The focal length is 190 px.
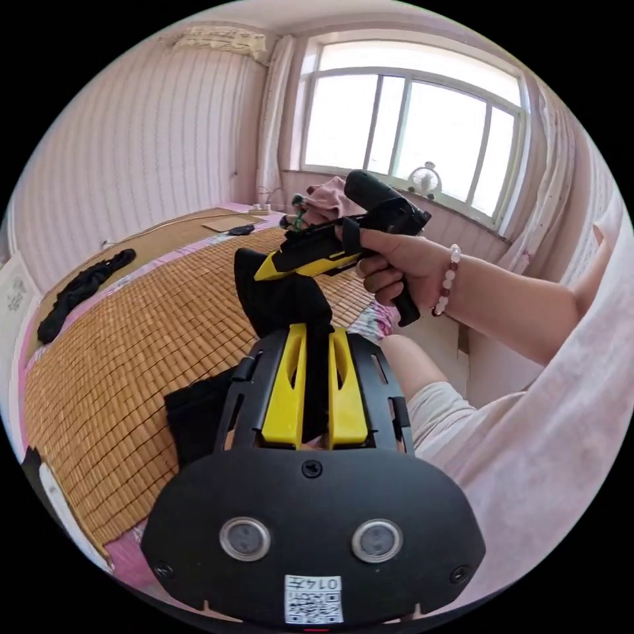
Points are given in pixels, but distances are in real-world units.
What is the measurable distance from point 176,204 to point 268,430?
204.6cm

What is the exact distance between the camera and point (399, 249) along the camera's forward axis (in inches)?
5.92

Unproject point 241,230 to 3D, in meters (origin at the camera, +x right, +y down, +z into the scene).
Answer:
(-0.463, -0.554, 0.962)

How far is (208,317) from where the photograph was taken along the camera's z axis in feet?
1.56

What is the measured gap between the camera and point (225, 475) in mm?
41

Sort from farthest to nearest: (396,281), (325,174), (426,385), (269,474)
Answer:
(325,174) → (426,385) → (396,281) → (269,474)

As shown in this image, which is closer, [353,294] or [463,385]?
[353,294]

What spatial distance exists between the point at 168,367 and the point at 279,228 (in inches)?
39.81

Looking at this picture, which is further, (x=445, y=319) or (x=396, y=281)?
(x=445, y=319)

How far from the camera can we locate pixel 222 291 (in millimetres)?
559

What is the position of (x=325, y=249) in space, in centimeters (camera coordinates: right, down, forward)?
(0.5, -6.7, 15.9)

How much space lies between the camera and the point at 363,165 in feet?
4.30

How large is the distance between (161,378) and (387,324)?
635 millimetres

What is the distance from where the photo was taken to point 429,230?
121.8 centimetres

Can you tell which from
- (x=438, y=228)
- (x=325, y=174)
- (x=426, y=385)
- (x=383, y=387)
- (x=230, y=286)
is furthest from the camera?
(x=325, y=174)

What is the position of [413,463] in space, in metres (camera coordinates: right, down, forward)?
(0.030, 0.045, 0.045)

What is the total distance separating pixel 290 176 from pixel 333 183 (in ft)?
4.48

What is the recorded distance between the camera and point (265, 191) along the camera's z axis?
1639mm

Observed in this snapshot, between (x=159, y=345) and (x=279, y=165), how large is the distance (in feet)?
7.00

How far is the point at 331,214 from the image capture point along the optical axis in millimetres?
651

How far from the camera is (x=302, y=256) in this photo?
0.520ft

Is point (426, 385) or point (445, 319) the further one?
point (445, 319)

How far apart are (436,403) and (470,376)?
1.19 m
